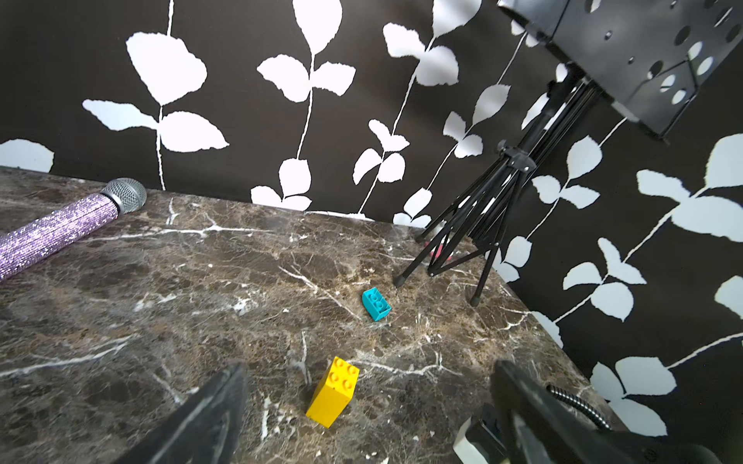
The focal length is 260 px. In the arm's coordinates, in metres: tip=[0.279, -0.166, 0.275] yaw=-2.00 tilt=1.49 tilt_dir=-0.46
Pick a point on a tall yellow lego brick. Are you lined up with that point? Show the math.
Tall yellow lego brick: pixel (334, 391)
Where the gripper would land, going straight down: below the picture
Offset right in the picture: about 0.044 m
Offset up in the picture: about 0.092 m
Picture right, in the arm's axes = (cos(yaw), sin(yaw)) = (cos(-2.00), sin(-2.00)) = (-0.416, -0.909)
Picture up, in the arm's axes = (-sin(yaw), cos(yaw)) = (0.909, -0.416)
Move = offset right * picture right + offset up * picture up = 0.044 * (-0.416, -0.909) + 0.092 * (0.909, -0.416) = (0.065, -0.078) m
Target = tip + move = (0.279, -0.166) + (0.065, -0.078) = (0.344, -0.244) m
Distance to move = sqrt(0.065^2 + (-0.078)^2) = 0.102 m
Lined up (within 0.02 m)? 0.102 >= 0.02, so no
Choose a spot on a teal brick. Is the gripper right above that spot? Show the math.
Teal brick: pixel (375, 304)
Where the gripper would land, going straight down: below the picture
Offset right in the picture: about 0.119 m
Offset up in the picture: about 0.267 m
Picture right, in the arm's axes = (cos(yaw), sin(yaw)) = (cos(-2.00), sin(-2.00)) = (-0.416, -0.909)
Picture up, in the arm's axes = (-sin(yaw), cos(yaw)) = (0.909, -0.416)
Move = offset right * picture right + offset up * picture up = 0.119 * (-0.416, -0.909) + 0.267 * (0.909, -0.416) = (0.193, -0.219) m
Target = tip + move = (0.279, -0.166) + (0.193, -0.219) = (0.472, -0.385) m
Distance to move = sqrt(0.193^2 + (-0.219)^2) = 0.292 m
Lined up (within 0.02 m)? 0.292 >= 0.02, so no
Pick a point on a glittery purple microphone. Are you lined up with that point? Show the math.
Glittery purple microphone: pixel (60, 229)
Where the gripper would land, going straight down: below the picture
Offset right in the picture: about -0.313 m
Offset up in the picture: about 0.214 m
Picture right, in the arm's axes = (cos(yaw), sin(yaw)) = (cos(-2.00), sin(-2.00)) = (-0.416, -0.909)
Picture up, in the arm's axes = (-sin(yaw), cos(yaw)) = (0.909, -0.416)
Move = offset right * picture right + offset up * picture up = -0.313 * (-0.416, -0.909) + 0.214 * (0.909, -0.416) = (0.325, 0.195) m
Target = tip + move = (0.279, -0.166) + (0.325, 0.195) = (0.604, 0.029) m
Distance to move = sqrt(0.325^2 + 0.195^2) = 0.379 m
Lined up (within 0.02 m)? 0.379 >= 0.02, so no
